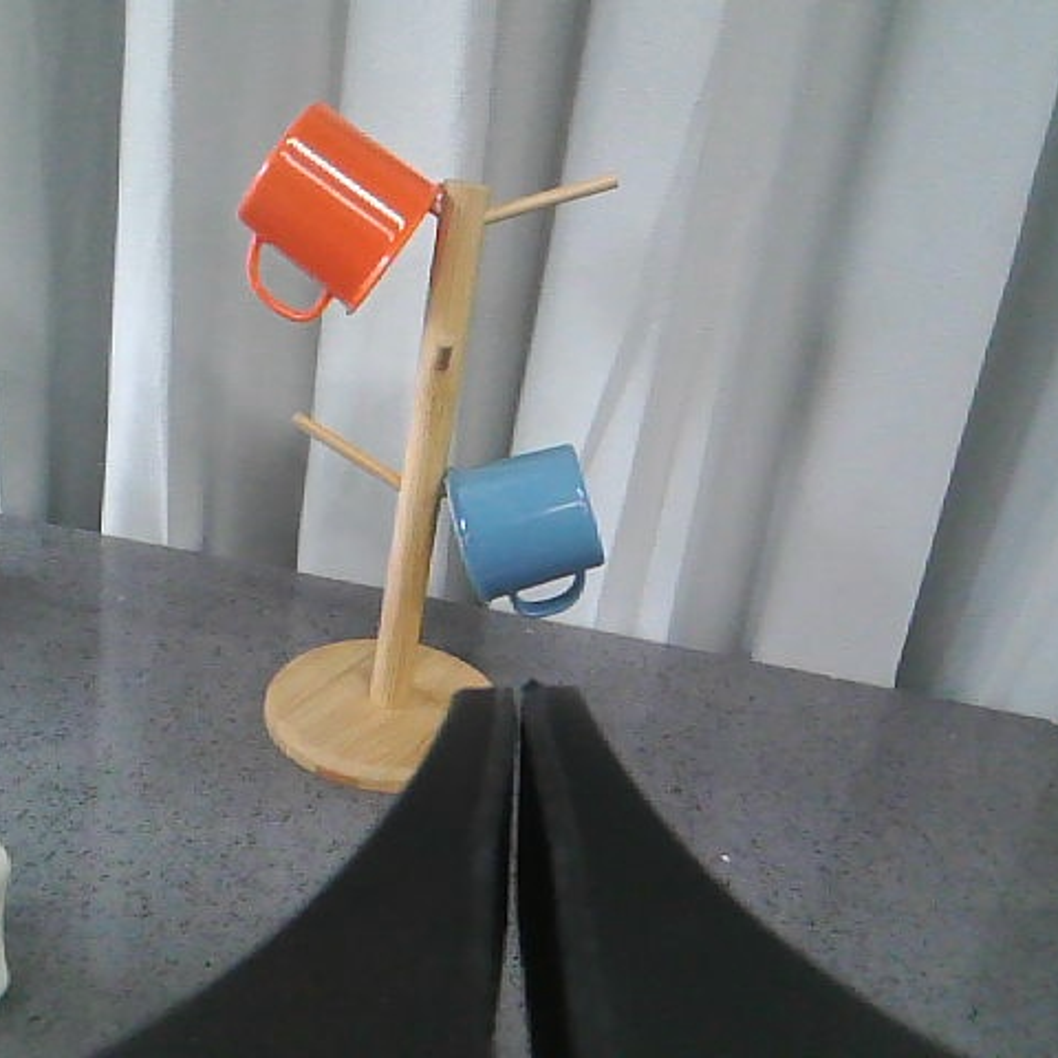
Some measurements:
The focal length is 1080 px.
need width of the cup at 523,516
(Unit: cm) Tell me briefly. About 6.8 cm, judging by the image.
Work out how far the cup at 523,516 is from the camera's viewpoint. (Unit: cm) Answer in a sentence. The depth is 53.4 cm.
